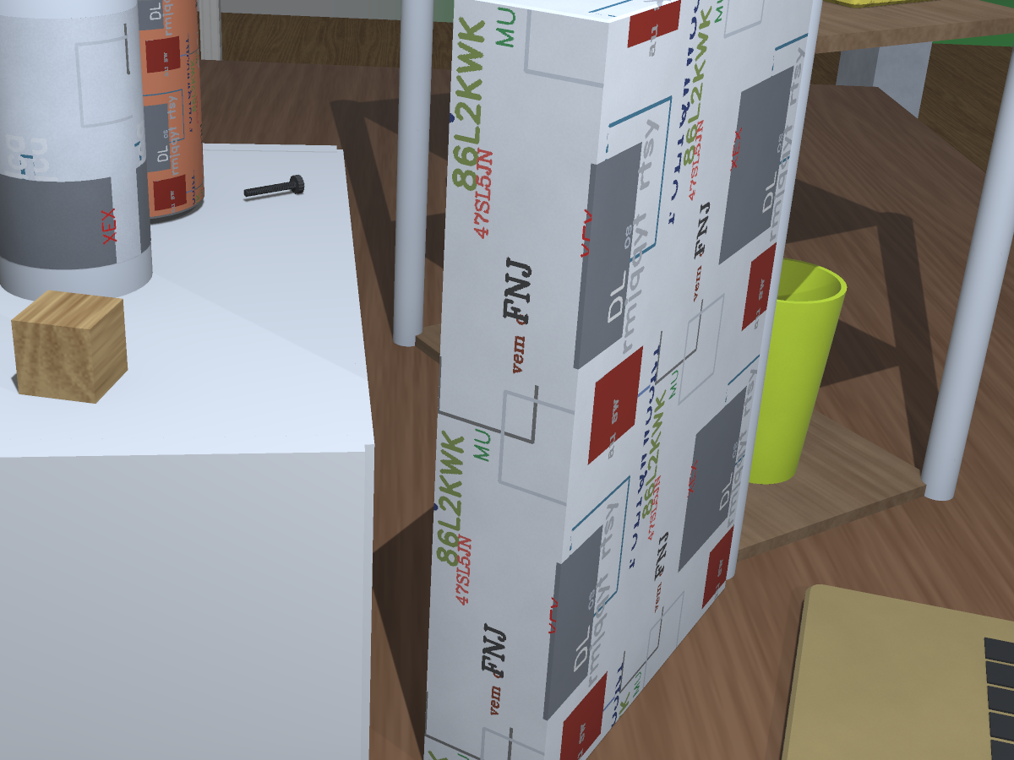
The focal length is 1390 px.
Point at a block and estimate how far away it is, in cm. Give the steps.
Pixel: (70, 346)
Edge pixels: (13, 340), (126, 353)
Size in the image = √((126 - 13)² + (353 - 340)²) = 114 px
Actual size ≈ 4.1 cm
Depth = focal length × actual size / size in the image = 1390 × 4.1 / 114 = 50.0 cm
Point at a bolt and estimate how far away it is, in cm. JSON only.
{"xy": [292, 185], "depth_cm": 70.9}
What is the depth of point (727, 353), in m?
0.599
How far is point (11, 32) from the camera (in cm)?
52.3
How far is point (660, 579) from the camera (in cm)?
60.2
